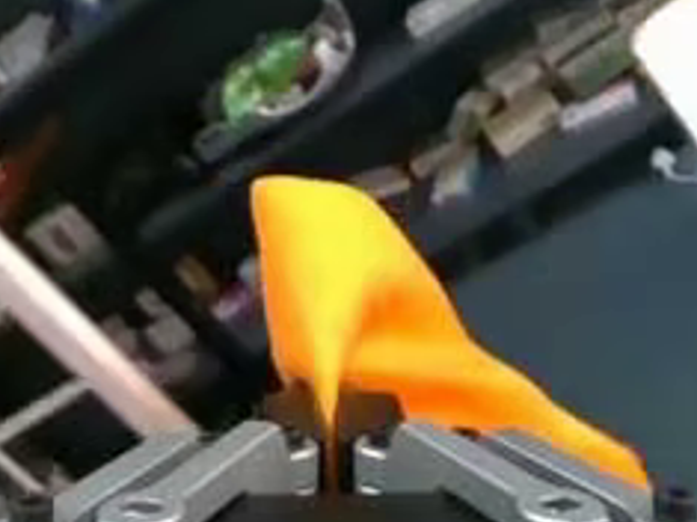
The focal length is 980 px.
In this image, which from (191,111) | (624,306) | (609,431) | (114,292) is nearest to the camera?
(609,431)

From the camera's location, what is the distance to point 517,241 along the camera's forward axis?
202.4 centimetres

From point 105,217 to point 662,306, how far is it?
96.6 cm

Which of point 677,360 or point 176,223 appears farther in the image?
point 176,223

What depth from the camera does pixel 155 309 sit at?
2.202 meters

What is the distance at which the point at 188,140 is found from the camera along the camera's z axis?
1.933 m

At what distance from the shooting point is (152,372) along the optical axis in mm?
2163

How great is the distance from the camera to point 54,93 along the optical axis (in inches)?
76.38

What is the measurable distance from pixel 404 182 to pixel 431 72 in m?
0.234

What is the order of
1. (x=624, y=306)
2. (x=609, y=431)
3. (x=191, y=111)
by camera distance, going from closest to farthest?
(x=609, y=431), (x=624, y=306), (x=191, y=111)

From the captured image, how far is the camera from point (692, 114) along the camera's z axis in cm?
54.5

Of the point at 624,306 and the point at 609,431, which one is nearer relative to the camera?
the point at 609,431

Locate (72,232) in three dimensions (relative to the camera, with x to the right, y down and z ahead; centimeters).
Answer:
(-58.4, -6.0, 202.6)

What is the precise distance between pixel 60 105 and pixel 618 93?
43.47 inches

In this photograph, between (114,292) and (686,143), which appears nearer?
(686,143)

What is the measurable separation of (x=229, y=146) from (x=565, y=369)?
717mm

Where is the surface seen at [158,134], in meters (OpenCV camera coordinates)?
(-0.392, -0.259, 1.972)

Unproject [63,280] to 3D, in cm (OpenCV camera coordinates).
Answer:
(-58.5, 3.8, 197.1)

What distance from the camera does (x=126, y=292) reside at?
7.270 feet

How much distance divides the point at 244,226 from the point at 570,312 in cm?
73.3

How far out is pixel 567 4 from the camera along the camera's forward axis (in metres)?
1.913

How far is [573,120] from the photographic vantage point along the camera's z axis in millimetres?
1897

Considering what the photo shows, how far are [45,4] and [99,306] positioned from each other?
0.722 meters
